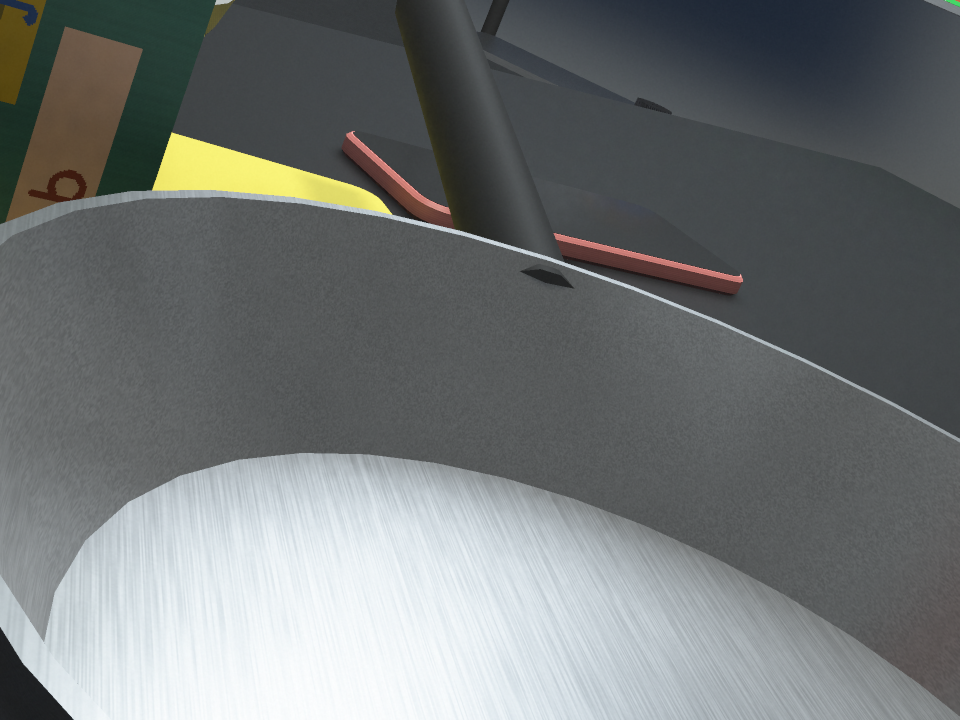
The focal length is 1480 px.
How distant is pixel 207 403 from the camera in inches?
10.28

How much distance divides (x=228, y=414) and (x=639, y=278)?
29.6cm

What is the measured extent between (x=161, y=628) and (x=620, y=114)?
0.734 metres

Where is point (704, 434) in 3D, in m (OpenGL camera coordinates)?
(0.048, -0.016, -0.320)

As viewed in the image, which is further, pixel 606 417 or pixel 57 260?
pixel 606 417

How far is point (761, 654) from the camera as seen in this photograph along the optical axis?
0.280 meters

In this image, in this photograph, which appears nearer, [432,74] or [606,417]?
[606,417]

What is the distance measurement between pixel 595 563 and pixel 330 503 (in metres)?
0.055

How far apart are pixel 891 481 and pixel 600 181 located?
0.385 m

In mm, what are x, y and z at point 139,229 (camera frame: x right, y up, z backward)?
(-57, 22, -246)

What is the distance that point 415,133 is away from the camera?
0.618 meters

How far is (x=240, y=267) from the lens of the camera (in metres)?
0.270

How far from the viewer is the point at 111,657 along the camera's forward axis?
0.200 meters

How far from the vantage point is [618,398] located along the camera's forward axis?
1.044ft

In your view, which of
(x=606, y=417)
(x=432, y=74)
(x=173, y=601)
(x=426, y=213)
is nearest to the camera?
(x=173, y=601)

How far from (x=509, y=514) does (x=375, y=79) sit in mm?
436

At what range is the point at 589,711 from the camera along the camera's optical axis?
236 millimetres

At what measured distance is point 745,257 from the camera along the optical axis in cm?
65.3

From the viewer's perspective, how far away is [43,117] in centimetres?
26.8

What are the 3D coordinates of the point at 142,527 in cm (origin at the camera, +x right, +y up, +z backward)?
(-5.3, -2.6, -23.4)

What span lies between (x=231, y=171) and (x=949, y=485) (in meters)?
0.240

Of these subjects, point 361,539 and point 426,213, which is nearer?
point 361,539

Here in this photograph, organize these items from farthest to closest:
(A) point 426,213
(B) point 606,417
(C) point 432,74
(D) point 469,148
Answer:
(A) point 426,213, (C) point 432,74, (D) point 469,148, (B) point 606,417
